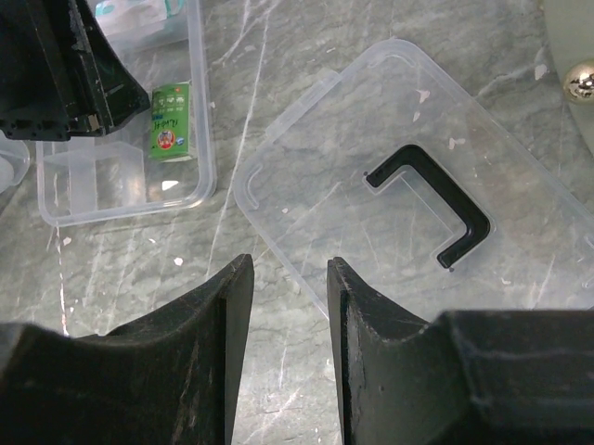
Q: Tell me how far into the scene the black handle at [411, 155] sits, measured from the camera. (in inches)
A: 9.4 inches
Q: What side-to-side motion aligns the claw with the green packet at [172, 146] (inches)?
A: 3.9 inches to the left
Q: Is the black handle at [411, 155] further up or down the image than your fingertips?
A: up
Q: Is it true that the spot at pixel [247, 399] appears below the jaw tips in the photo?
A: yes
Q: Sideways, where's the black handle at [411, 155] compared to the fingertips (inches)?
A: 2.9 inches to the right
